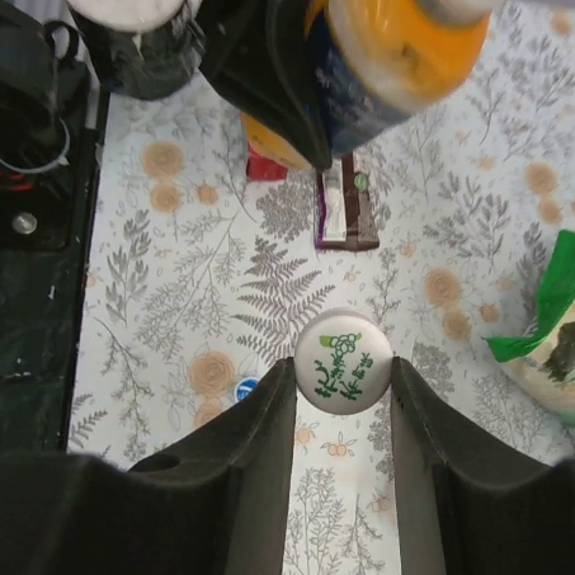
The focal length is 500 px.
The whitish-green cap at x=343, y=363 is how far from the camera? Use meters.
Roughly 0.145 m
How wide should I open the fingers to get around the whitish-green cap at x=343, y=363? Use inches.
Roughly 1.1 in
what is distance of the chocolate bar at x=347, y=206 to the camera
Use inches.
Roughly 19.2 in
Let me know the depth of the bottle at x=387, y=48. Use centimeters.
Roughly 16.9 cm
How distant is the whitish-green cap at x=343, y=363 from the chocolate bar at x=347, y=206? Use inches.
Roughly 14.3 in
